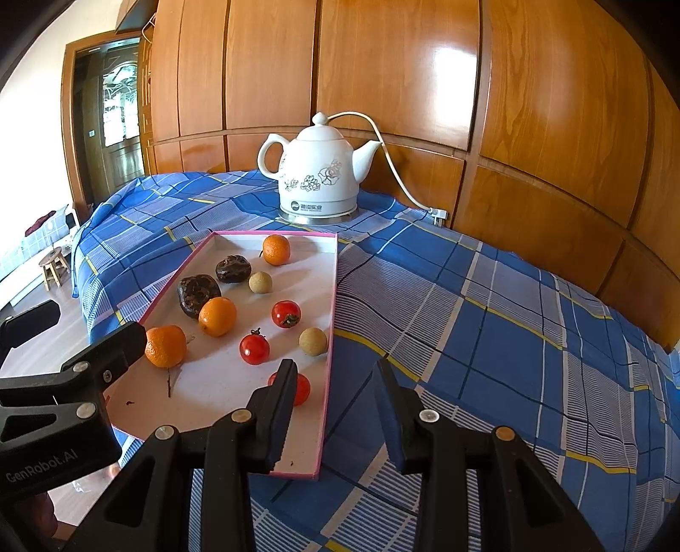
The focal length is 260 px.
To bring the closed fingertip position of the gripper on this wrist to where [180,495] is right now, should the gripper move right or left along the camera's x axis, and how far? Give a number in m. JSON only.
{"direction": "left", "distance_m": 0.043}

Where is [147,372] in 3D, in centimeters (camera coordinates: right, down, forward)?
(-17.4, 7.1, 18.9)

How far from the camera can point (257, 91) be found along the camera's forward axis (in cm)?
55.7

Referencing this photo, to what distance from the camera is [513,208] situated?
403mm

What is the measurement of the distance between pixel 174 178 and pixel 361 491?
97.4 cm

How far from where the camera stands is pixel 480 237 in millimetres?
476

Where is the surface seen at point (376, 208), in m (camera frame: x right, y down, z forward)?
(0.088, -0.186, 0.525)

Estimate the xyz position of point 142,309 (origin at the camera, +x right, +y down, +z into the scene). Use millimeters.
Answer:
(-233, 16, 253)

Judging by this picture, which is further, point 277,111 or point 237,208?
point 277,111

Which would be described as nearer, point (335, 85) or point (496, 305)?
point (496, 305)

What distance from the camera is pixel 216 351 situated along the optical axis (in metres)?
0.219

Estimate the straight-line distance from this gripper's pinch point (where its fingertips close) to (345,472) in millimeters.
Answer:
83

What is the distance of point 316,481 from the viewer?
141 millimetres

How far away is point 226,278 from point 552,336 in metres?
0.429

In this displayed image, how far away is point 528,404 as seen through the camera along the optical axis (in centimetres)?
19.0

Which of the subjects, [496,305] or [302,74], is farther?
[302,74]

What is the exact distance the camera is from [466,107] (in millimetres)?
348

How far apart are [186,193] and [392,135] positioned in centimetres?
57.7

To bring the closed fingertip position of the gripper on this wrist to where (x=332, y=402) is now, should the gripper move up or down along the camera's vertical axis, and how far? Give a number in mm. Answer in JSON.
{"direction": "down", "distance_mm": 45}

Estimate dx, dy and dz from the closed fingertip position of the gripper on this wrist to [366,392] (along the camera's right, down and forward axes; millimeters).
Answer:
(24, 41, 68)

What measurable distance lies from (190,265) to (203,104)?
2.707ft

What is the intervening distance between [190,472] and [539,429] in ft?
0.891

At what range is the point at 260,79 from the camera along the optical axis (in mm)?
527

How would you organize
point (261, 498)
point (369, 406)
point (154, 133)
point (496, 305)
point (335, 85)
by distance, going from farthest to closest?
point (154, 133)
point (335, 85)
point (496, 305)
point (369, 406)
point (261, 498)

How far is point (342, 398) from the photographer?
19.3cm

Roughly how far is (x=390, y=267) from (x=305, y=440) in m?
0.249

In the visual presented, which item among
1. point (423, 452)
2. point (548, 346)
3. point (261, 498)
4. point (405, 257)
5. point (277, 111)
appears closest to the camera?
point (423, 452)
